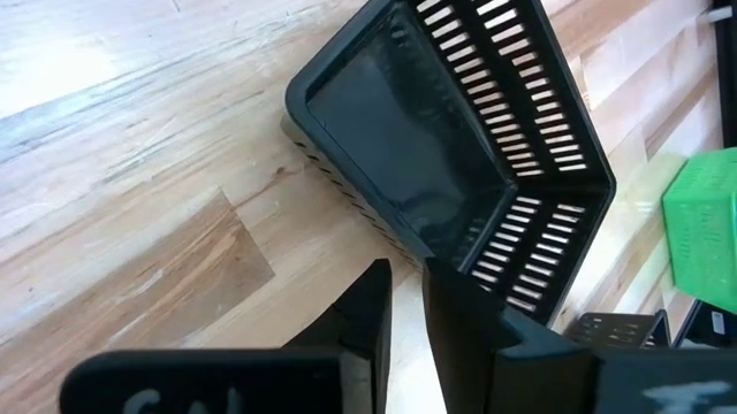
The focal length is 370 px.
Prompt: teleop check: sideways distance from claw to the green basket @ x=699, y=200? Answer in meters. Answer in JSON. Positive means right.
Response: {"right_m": 0.295}

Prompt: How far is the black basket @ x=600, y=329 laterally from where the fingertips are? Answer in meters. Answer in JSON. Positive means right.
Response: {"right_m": 0.158}

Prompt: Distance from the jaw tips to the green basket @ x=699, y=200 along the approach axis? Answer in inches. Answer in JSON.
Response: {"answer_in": 9.1}

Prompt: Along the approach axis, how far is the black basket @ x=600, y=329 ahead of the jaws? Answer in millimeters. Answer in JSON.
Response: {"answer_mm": 131}

